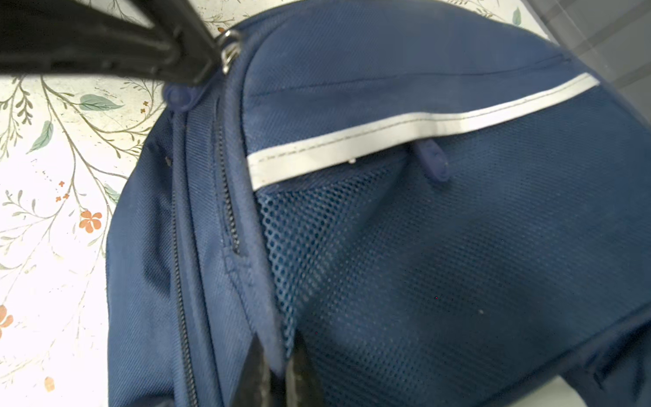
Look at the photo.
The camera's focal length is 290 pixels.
<question>From the camera, how far is the spot at (276, 96)?</question>
<answer>The distance from the camera to the spot at (276, 96) is 9.0 cm.</answer>
<question>Which one is more distant from the lens: the bag at (466, 264) or the spot at (219, 340)?</question>
<answer>As for the bag at (466, 264) and the spot at (219, 340), the farther away is the bag at (466, 264).</answer>
<question>closest to cam between the spot at (353, 42) and the spot at (61, 339)?</question>
<answer>Of the spot at (353, 42) and the spot at (61, 339), the shallower in depth is the spot at (353, 42).</answer>
<question>Answer this for the image: the spot at (496, 196) closer to the camera than the spot at (604, 183)?</question>
<answer>yep</answer>
